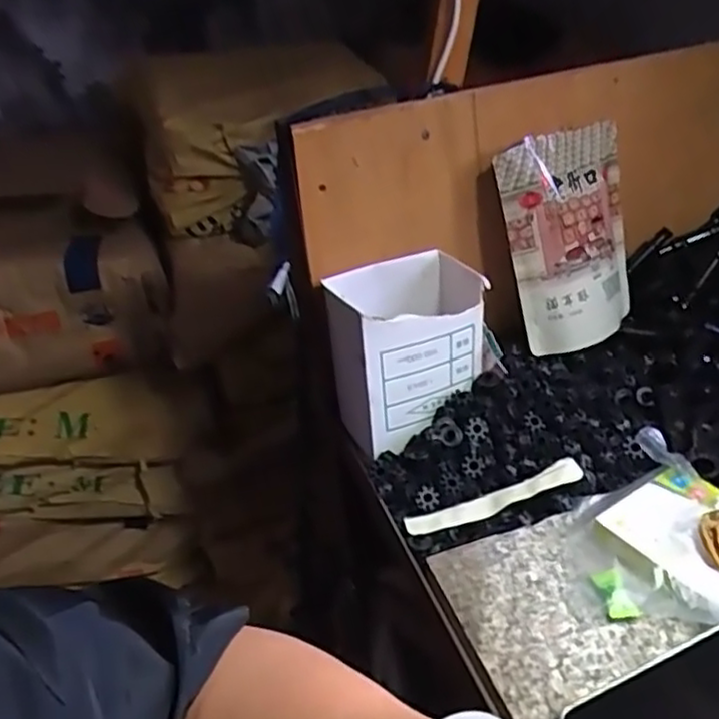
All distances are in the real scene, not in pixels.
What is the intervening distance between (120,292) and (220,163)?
0.782ft

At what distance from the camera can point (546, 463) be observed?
0.56m

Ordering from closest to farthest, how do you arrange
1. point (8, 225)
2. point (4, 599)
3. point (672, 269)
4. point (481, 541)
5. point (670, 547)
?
1. point (4, 599)
2. point (670, 547)
3. point (481, 541)
4. point (672, 269)
5. point (8, 225)

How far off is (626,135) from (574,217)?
134 mm

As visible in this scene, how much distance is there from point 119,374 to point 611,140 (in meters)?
0.76

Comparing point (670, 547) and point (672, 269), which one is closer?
point (670, 547)

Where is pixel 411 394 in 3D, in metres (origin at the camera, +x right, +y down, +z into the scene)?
(0.045, 0.030, 0.600)

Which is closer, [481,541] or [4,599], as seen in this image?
[4,599]

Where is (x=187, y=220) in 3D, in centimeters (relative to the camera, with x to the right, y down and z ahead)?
(-26.8, -21.7, 107.1)

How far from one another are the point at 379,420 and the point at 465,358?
0.307ft

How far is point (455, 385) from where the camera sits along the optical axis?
2.018 feet

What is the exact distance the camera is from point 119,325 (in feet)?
3.29

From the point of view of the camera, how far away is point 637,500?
1.652 feet

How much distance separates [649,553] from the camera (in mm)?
462

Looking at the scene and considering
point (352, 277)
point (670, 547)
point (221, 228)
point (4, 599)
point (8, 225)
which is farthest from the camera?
point (221, 228)

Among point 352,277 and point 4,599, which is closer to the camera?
point 4,599

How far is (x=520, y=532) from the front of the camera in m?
0.52

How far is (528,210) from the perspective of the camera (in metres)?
0.61

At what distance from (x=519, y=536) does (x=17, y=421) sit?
2.763 ft

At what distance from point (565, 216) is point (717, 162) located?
0.846 ft

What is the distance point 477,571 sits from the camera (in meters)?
0.49

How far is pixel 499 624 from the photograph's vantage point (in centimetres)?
44.7

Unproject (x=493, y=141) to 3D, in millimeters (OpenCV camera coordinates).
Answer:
(120, -195, 615)
